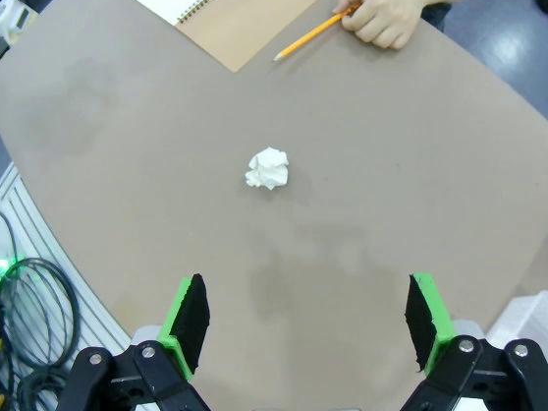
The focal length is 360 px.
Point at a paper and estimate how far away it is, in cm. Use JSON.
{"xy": [269, 170], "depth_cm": 40.1}
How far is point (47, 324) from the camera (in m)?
0.53
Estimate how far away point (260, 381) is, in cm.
37.5
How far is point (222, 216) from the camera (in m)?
0.42
